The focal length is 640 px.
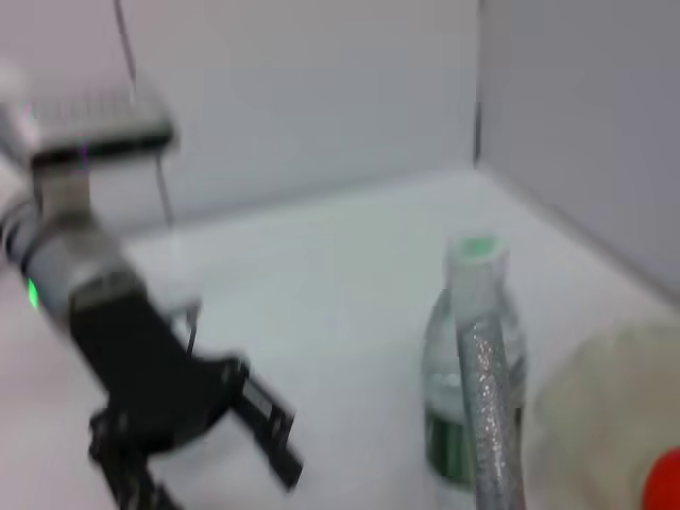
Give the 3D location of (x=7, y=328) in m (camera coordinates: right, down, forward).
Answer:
(-0.322, 0.069, 0.617)

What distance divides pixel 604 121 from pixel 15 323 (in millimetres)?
588

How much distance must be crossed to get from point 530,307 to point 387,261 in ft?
0.503

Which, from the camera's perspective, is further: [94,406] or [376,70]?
[376,70]

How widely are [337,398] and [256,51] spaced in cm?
41.0

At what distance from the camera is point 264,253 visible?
694 millimetres

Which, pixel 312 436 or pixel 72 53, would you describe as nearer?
pixel 312 436

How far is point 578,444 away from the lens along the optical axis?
0.405 m

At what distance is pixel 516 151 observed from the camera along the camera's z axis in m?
0.758

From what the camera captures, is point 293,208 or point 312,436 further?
point 293,208

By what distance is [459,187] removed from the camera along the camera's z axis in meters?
0.787

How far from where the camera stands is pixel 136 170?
74.3 cm

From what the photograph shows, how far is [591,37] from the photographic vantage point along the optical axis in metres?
0.594

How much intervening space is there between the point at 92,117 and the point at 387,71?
0.499 meters

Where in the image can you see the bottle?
(441,362)

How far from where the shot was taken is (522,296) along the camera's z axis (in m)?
0.591

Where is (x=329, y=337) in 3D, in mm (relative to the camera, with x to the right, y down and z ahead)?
(-15, 71, 564)

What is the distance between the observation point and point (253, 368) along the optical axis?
1.765 ft

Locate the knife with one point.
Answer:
(489, 415)
